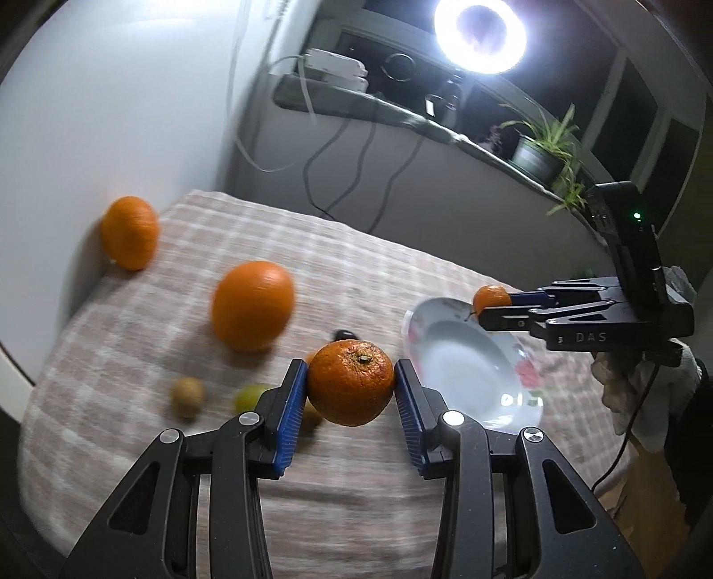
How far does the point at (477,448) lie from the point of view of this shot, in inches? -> 2.3 inches.
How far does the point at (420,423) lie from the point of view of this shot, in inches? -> 3.0 inches.
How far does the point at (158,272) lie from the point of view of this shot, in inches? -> 8.8 inches.
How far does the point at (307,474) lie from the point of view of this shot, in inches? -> 6.0 inches.
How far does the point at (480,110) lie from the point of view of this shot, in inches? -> 40.9 inches.
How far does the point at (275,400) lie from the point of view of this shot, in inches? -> 3.4 inches.
